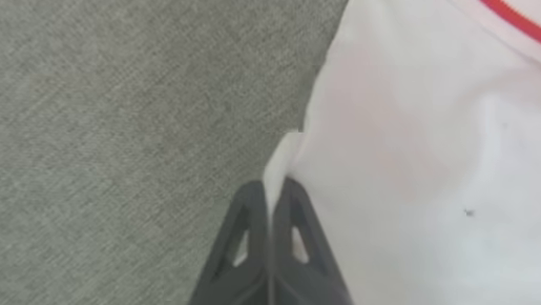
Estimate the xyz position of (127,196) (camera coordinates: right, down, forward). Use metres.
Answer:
(-0.041, 0.013, 0.152)

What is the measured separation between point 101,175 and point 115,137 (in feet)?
0.039

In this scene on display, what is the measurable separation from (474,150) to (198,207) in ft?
0.263

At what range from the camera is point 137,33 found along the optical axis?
5.92 inches

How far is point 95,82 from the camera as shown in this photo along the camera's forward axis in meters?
0.151

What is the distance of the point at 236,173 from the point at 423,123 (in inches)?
2.18

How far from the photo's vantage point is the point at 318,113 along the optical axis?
0.486ft

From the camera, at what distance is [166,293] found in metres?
0.152

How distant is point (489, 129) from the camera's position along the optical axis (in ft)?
0.452

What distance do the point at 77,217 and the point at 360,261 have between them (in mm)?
83

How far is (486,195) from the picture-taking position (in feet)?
0.456

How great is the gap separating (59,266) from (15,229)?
0.017 m

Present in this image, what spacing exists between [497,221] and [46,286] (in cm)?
13.2

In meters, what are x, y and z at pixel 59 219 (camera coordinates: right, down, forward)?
(-0.062, 0.020, 0.153)

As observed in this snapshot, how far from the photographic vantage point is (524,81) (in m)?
0.140

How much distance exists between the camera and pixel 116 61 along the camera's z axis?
0.151m

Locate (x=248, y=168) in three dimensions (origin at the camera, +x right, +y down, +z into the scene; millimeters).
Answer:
(-6, 5, 150)

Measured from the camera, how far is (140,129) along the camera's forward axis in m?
0.151
